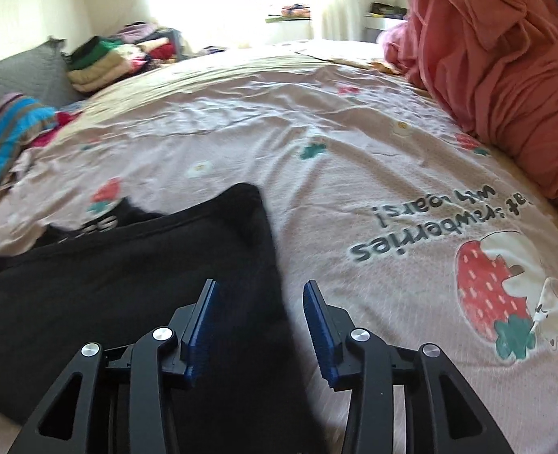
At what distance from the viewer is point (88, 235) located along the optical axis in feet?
0.684

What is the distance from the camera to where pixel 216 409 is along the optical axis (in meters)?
0.103

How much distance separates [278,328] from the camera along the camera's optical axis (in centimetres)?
13.3

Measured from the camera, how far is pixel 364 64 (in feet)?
2.101

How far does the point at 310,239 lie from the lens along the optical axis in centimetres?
20.4

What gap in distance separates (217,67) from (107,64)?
3.430ft

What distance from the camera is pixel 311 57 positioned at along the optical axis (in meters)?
0.840

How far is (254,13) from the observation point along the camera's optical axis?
1.822 m

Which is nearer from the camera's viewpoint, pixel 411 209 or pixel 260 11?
pixel 411 209

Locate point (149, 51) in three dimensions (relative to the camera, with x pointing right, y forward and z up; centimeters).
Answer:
(-97.0, 137.4, 136.3)

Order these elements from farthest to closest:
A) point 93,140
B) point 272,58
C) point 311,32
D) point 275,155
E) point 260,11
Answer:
point 311,32
point 260,11
point 272,58
point 93,140
point 275,155

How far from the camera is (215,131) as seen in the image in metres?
0.362

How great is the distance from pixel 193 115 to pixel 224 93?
0.354 ft

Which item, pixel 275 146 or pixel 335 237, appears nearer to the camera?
pixel 335 237

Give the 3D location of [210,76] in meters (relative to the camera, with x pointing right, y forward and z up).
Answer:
(-0.227, 0.724, 0.521)

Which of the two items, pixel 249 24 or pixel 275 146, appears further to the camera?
pixel 249 24

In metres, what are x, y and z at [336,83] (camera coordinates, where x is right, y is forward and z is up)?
(0.131, 0.475, 0.314)

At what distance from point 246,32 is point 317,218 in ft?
8.652

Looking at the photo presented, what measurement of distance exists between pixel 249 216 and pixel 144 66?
181.2 cm

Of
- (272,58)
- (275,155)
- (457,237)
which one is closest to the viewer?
(457,237)

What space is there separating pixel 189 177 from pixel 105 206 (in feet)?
0.416

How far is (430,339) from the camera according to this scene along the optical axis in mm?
131

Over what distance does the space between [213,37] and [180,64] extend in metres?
1.295
